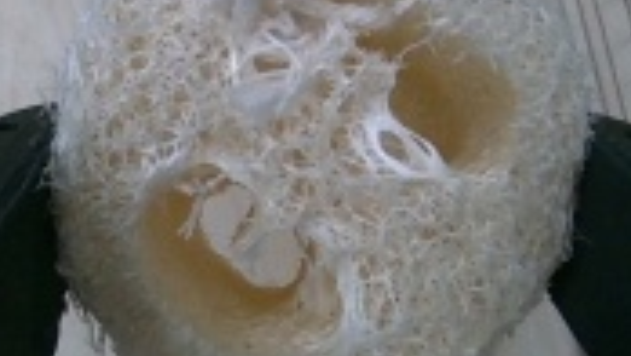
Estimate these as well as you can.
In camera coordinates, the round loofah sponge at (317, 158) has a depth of 75 millimeters.
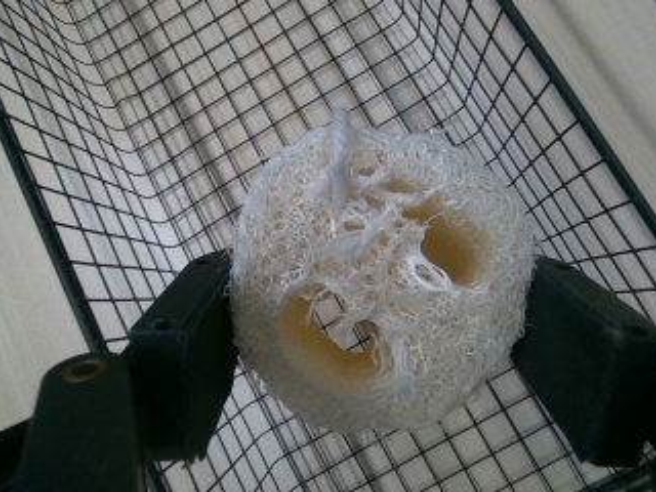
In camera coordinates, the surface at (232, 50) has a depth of 214 millimeters.
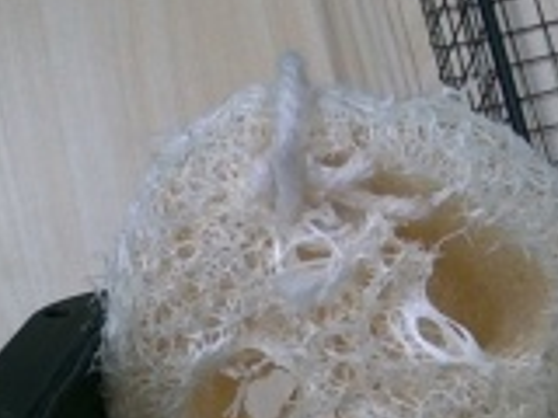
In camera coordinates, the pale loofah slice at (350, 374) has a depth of 74 millimeters.
